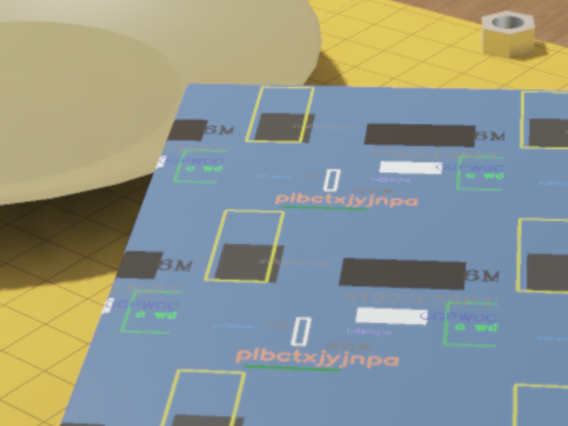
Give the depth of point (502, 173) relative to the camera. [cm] 49.1 centimetres
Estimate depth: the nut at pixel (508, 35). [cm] 73.0 centimetres
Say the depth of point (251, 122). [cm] 52.1 centimetres
